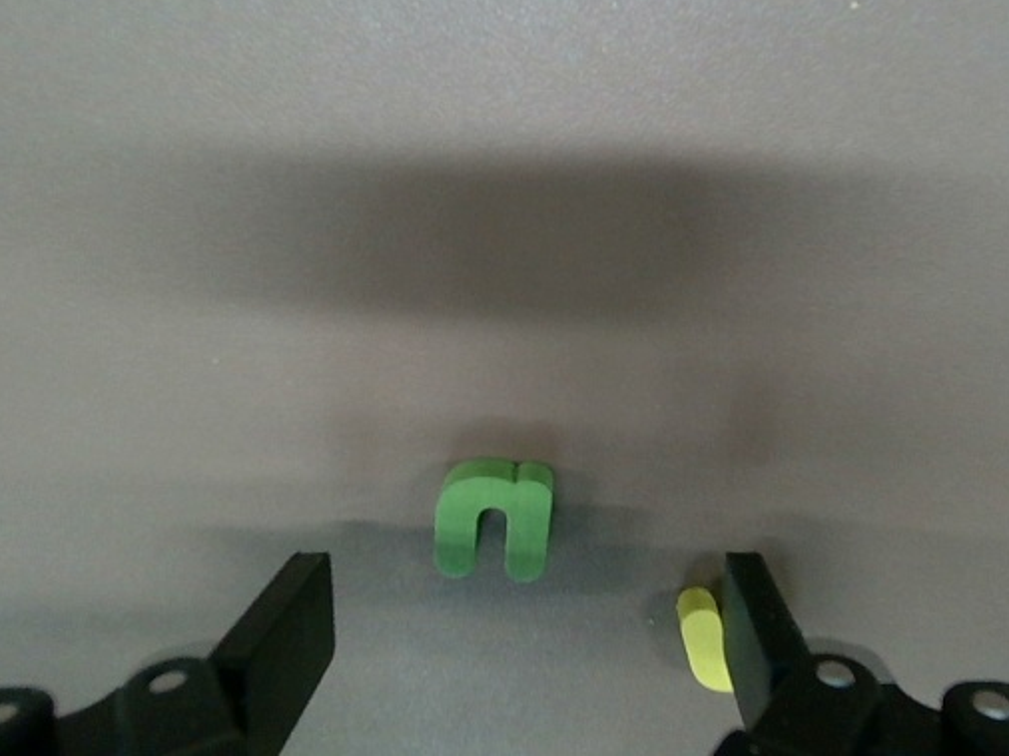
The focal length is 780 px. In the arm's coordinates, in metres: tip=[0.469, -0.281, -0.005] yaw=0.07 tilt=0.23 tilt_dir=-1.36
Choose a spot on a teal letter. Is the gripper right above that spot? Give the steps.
Teal letter: pixel (479, 485)
Spot straight below the gripper: (528, 571)
Error right in the picture ≈ -0.008 m
Error up in the picture ≈ 0.025 m
Picture right, in the arm's axes = (cos(yaw), sin(yaw)) = (cos(0.07), sin(0.07)) = (0.998, 0.070)
Picture up, in the arm's axes = (-sin(yaw), cos(yaw)) = (-0.070, 0.998)
Move = error right × picture right + error up × picture up = -0.008 × (0.998, 0.070) + 0.025 × (-0.070, 0.998) = (-0.010, 0.024) m
Target = tip + move = (0.469, -0.281) + (-0.010, 0.024) = (0.459, -0.257) m
Distance to move = √((-0.010)² + 0.024²) = 0.026 m
Lined up (within 0.02 m)? 0.026 ≥ 0.02, so no
